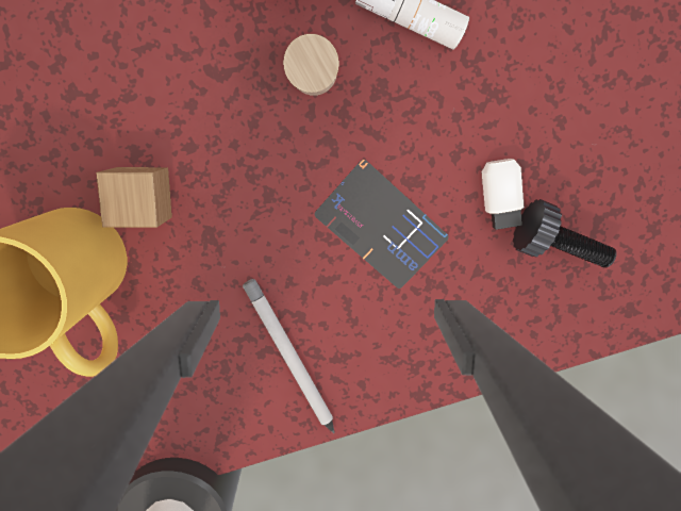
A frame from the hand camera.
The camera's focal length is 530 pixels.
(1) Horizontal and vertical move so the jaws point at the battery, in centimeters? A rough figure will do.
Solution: 6 centimeters right, then 9 centimeters up
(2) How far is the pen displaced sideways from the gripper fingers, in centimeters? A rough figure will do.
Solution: 3 centimeters left
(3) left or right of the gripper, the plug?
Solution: right
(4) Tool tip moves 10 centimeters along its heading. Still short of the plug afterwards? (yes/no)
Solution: yes
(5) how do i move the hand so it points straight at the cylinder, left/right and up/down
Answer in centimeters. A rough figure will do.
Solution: 1 centimeter left, then 7 centimeters up
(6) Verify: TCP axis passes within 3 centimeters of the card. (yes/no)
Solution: no
